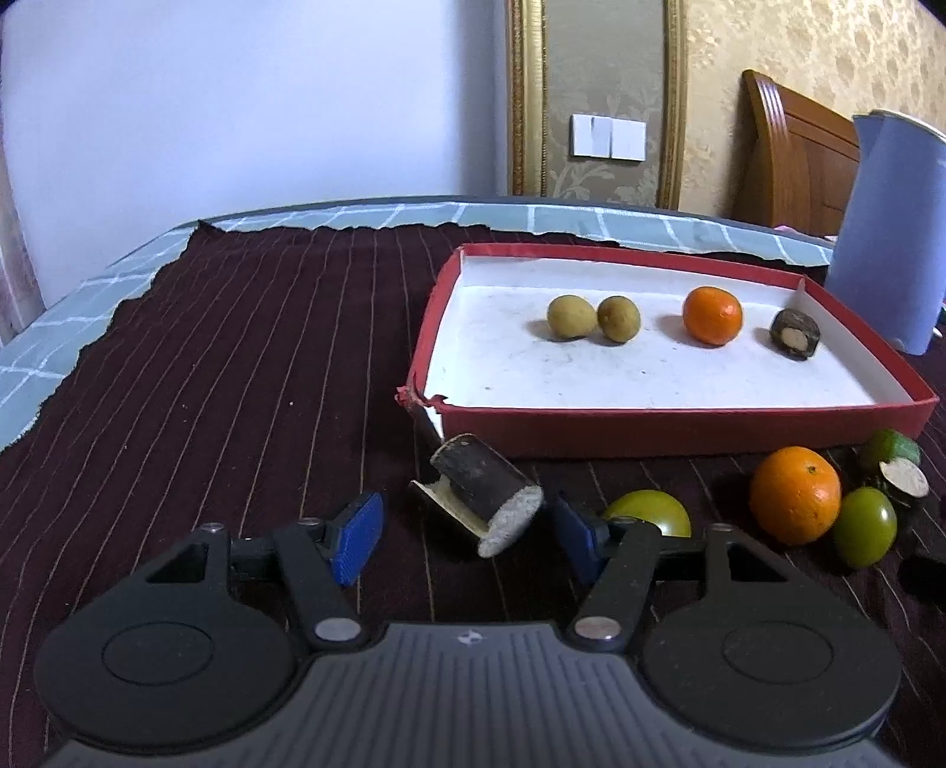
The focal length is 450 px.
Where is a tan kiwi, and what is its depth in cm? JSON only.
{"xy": [569, 315], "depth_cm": 25.6}
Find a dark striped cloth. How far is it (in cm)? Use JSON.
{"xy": [235, 396], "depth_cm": 23.3}
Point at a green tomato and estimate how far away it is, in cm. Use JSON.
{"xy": [658, 507], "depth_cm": 13.2}
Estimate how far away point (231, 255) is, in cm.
43.5
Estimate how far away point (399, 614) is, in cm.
13.5
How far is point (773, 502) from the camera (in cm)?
13.9
